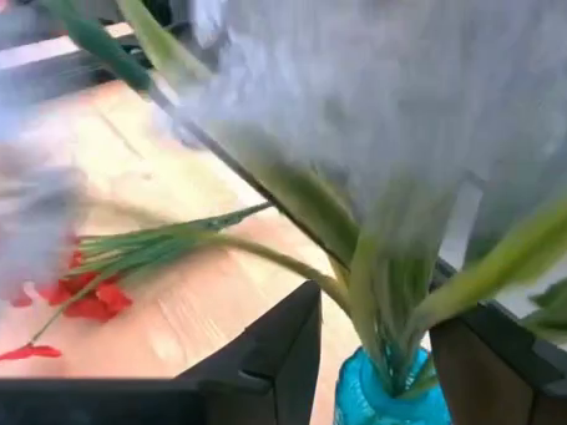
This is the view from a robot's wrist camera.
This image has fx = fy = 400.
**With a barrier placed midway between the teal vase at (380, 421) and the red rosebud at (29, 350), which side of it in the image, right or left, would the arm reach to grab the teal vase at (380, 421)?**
Right.

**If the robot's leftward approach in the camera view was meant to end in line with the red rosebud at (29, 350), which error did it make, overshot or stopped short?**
Stopped short.

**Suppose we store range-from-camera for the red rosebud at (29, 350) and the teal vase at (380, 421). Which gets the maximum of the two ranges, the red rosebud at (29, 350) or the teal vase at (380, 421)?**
The red rosebud.

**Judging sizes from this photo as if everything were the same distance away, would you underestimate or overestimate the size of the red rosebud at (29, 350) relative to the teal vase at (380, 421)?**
Underestimate.

